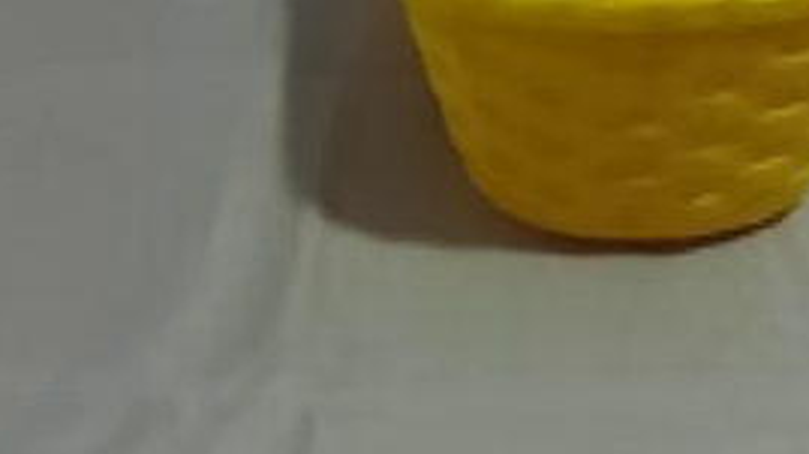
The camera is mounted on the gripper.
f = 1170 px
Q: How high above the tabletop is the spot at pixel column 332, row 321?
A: It's 0 millimetres up.
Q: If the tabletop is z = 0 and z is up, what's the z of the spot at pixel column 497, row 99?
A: It's 66 millimetres up.
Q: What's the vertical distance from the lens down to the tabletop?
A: It's 286 millimetres up.
